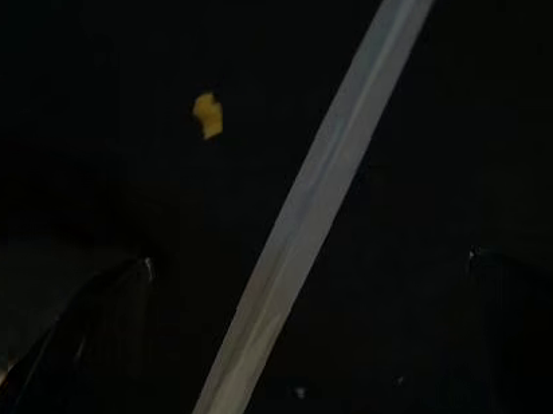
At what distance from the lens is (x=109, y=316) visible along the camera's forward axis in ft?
0.277

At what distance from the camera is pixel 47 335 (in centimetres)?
8.3

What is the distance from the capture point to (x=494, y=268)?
0.102 meters

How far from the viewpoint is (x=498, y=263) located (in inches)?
4.06
